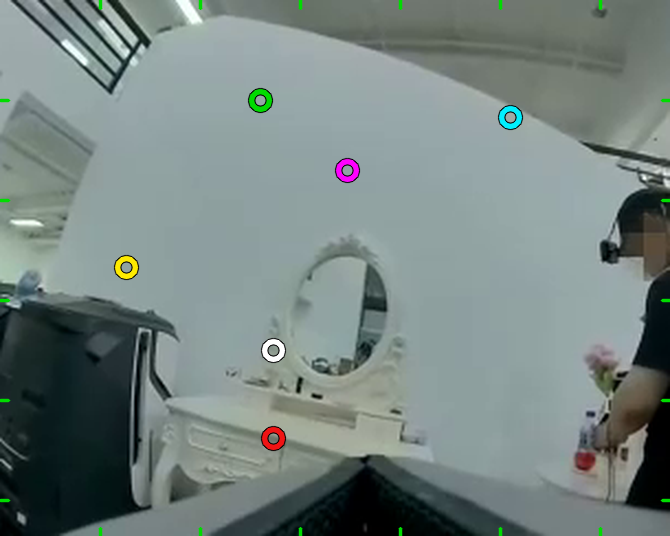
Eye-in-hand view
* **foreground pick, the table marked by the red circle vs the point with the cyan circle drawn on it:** table marked by the red circle
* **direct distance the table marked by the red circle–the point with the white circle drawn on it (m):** 0.52
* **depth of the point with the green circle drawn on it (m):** 2.00
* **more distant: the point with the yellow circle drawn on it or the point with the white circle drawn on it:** point with the yellow circle drawn on it
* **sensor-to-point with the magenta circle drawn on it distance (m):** 1.68
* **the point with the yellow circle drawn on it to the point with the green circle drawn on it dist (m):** 1.31
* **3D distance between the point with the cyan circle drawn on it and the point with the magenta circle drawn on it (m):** 0.95
